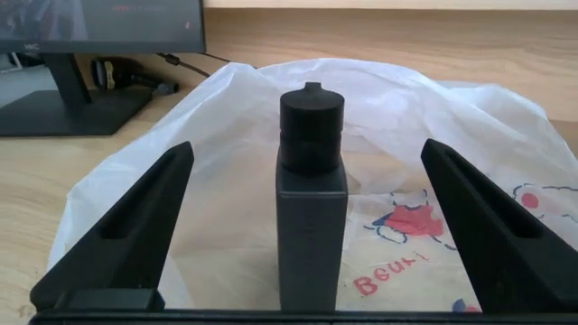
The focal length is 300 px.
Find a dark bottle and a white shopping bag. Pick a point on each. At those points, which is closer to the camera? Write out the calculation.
Dark bottle: at (312, 181), depth ≈ 14.1 cm
White shopping bag: at (402, 274), depth ≈ 22.0 cm
Compare the depths: 14.1 < 22.0
Closer to the camera: dark bottle
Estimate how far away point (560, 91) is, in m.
0.445
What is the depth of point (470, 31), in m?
0.434
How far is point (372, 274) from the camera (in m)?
0.221
